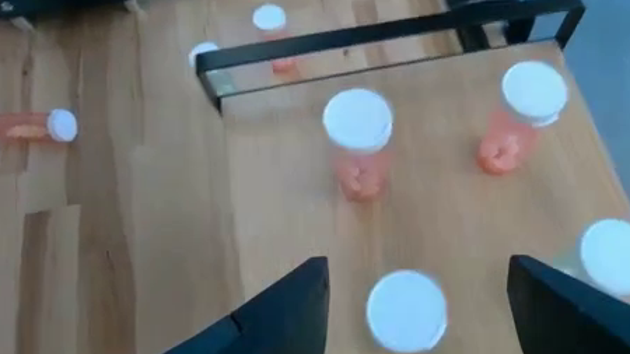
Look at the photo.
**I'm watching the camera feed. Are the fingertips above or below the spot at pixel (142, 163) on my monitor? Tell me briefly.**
In the 2D image, the fingertips are below the spot at pixel (142, 163).

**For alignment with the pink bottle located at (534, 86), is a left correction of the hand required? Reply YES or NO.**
NO.

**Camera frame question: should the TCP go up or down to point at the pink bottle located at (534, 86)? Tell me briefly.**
Should be up.

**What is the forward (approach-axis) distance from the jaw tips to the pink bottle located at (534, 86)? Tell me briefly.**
0.090 meters forward.

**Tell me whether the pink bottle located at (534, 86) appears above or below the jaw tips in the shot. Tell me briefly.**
The pink bottle located at (534, 86) appears above the jaw tips in the shot.

